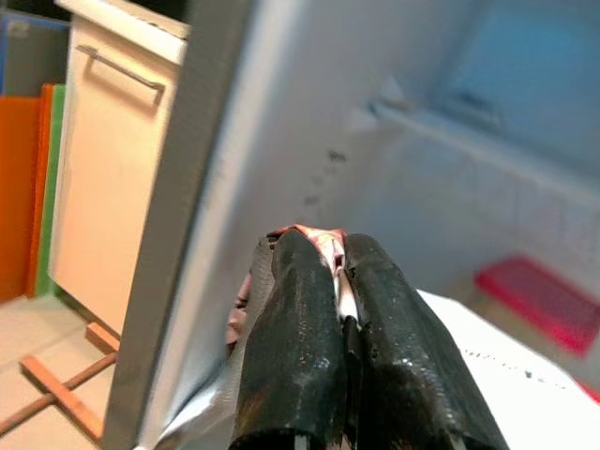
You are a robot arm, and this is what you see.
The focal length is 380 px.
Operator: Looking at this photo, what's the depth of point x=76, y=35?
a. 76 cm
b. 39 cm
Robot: a
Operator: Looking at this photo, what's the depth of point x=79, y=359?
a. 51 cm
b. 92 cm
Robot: b
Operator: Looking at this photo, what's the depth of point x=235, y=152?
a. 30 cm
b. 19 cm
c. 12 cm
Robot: c
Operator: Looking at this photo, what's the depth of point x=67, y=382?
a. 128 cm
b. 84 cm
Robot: b
